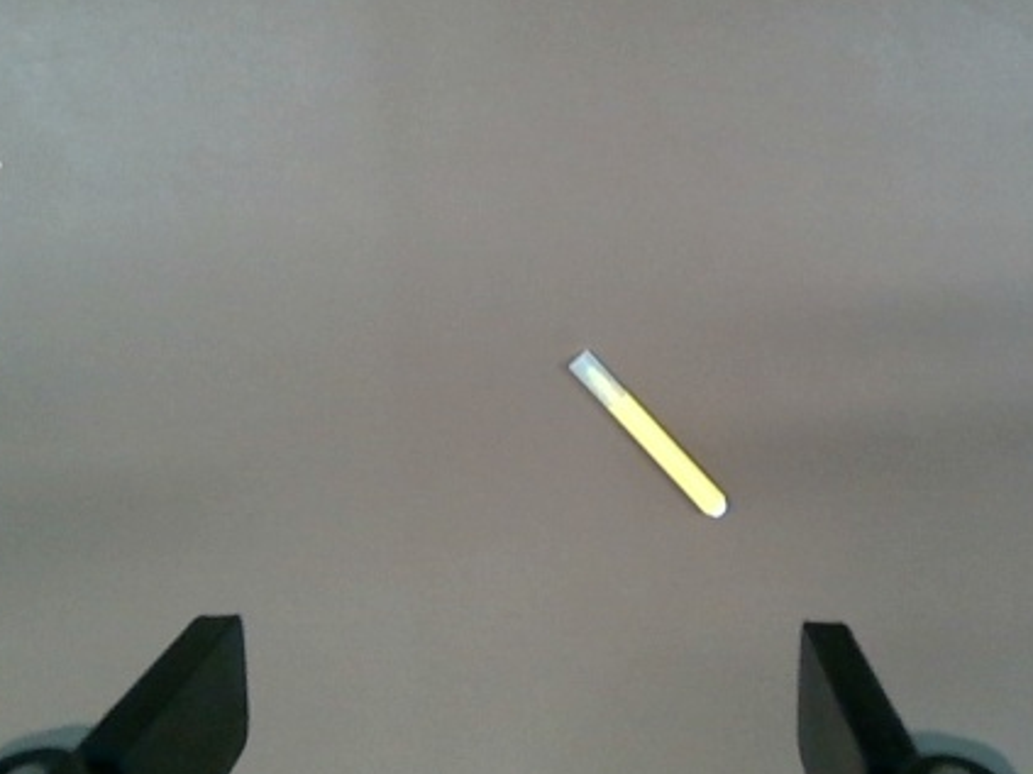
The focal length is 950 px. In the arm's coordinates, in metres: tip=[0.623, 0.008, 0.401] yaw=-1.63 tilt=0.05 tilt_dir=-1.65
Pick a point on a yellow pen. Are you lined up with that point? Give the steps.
Yellow pen: pixel (650, 440)
Spot straight below the gripper: (535, 323)
Error right in the picture ≈ 0.068 m
Error up in the picture ≈ -0.073 m
Picture right, in the arm's axes = (cos(yaw), sin(yaw)) = (cos(-1.63), sin(-1.63)) = (-0.059, -0.998)
Picture up, in the arm's axes = (-sin(yaw), cos(yaw)) = (0.998, -0.059)
Move = error right × picture right + error up × picture up = 0.068 × (-0.059, -0.998) + (-0.073) × (0.998, -0.059) = (-0.077, -0.064) m
New position = tip + move = (0.623, 0.008) + (-0.077, -0.064) = (0.546, -0.056) m
Distance to move = √((-0.077)² + (-0.064)²) = 0.100 m
Lined up (within 0.02 m)? 0.100 ≥ 0.02, so no
